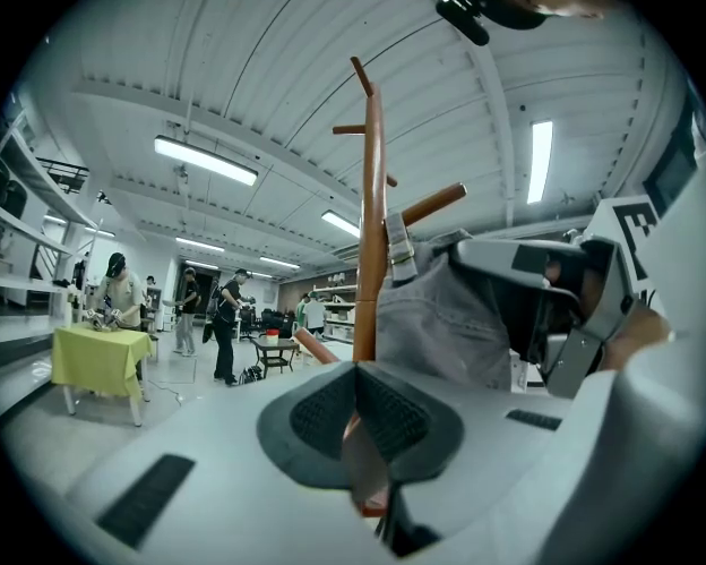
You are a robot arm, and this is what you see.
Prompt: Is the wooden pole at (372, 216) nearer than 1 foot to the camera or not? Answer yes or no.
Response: yes

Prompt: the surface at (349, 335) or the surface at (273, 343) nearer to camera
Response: the surface at (273, 343)

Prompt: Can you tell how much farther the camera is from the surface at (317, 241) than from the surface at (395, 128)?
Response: approx. 8.4 feet

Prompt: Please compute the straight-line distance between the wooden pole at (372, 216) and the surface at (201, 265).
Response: approx. 20.4 feet

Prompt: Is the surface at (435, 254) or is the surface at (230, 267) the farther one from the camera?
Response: the surface at (230, 267)

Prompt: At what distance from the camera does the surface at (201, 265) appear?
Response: approx. 13.9 feet

